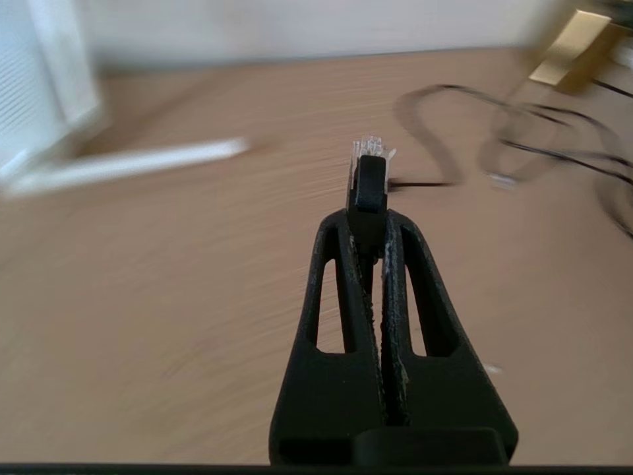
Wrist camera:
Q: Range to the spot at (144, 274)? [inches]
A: Roughly 12.2 inches from the viewpoint.
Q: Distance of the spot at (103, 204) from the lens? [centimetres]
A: Depth: 33.4 centimetres.
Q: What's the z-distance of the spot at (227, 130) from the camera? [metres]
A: Looks like 0.408 metres.
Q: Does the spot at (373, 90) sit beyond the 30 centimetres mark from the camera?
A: Yes
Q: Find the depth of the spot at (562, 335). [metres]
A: 0.354 metres.
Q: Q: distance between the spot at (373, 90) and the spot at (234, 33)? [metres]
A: Around 0.163 metres, point to point.
